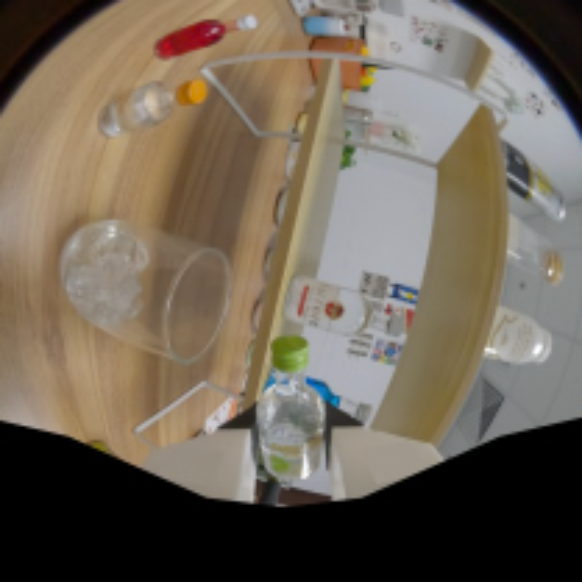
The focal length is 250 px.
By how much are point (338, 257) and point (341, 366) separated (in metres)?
0.934

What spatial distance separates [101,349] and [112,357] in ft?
0.070

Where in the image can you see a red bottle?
(196, 37)

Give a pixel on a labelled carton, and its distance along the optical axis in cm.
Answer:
(327, 310), 18.1 cm

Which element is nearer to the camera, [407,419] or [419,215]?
[407,419]

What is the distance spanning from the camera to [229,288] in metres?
0.141

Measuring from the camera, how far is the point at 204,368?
42.5 cm

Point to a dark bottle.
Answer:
(530,185)

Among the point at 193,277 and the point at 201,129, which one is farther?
the point at 201,129

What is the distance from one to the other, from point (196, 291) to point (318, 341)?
6.471ft

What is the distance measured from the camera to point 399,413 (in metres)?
0.257

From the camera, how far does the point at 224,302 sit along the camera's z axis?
143 millimetres

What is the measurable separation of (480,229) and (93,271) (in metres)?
0.290

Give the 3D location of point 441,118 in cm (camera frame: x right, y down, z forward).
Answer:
(83.2, -93.7, 85.4)

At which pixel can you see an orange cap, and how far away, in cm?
(196,93), 9.9 cm

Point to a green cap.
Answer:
(291, 352)

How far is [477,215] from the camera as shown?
0.170 m

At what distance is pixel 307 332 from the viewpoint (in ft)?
6.775

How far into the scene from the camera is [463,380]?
0.479 ft

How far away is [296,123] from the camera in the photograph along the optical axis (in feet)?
1.753

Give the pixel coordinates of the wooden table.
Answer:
(57, 199)

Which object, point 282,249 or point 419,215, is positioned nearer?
point 282,249

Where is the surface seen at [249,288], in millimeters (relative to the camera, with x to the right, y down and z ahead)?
(-96, -6, 556)
